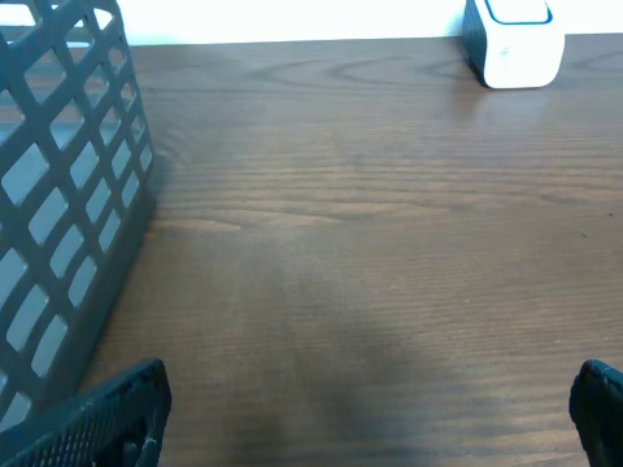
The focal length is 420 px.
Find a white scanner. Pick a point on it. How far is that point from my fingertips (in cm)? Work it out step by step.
Where the fingertips would meet: at (363, 383), depth: about 9.5 cm
White scanner: at (513, 34), depth: about 42.8 cm
Ahead = object depth - fingertip depth = 42.8 - 9.5 = 33.3 cm
Right of the fingertips: about 14.9 cm
Down from the fingertips: about -23.8 cm
Straight-line distance = sqrt(ahead^2 + right^2 + down^2) = sqrt(33.3^2 + 14.9^2 + (-23.8)^2) = 43.6 cm
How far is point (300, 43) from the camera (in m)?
0.539
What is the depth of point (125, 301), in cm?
26.2
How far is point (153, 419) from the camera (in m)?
0.094
